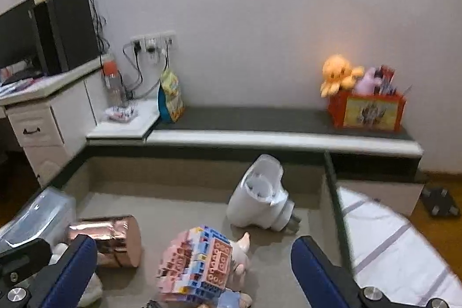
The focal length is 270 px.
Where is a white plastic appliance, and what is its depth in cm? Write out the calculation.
Position in the image: (261, 195)
Edge pixels: (259, 227), (267, 154)
Size in the image = √((267 - 259)² + (227 - 154)²) = 73 px
Actual size ≈ 6.5 cm
Depth = focal length × actual size / size in the image = 270 × 6.5 / 73 = 24.0 cm
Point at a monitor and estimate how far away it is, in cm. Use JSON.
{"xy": [22, 42], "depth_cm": 118.5}
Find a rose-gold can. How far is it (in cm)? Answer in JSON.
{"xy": [110, 239], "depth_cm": 19.5}
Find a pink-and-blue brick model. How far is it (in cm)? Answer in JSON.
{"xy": [198, 266], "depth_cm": 14.4}
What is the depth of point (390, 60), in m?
0.917
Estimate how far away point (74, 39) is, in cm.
105.2
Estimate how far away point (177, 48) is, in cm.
118.9
